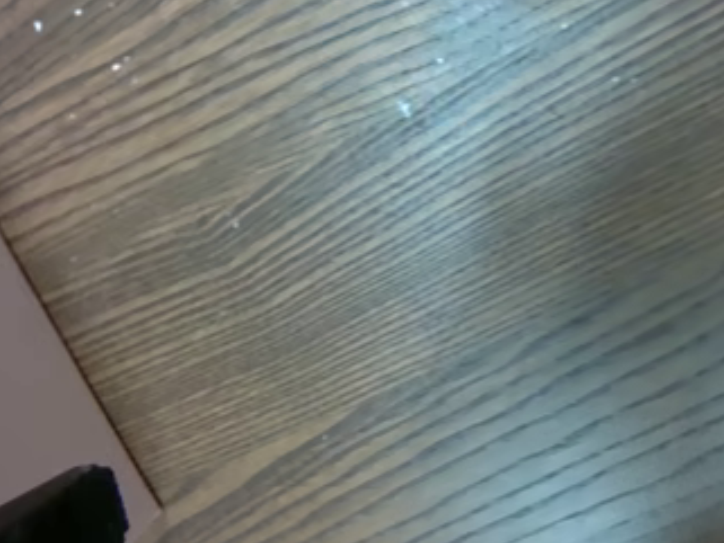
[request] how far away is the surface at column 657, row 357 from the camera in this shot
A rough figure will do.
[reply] 0.25m.
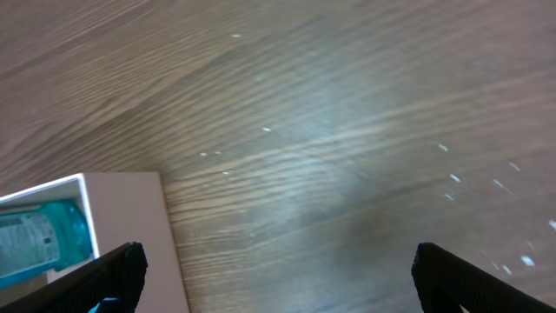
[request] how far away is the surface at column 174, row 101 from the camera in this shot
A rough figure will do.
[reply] 0.32m.
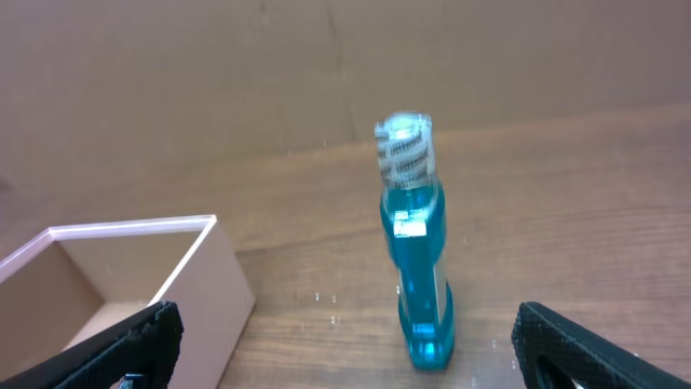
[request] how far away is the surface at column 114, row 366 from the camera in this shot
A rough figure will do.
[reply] 0.07m.
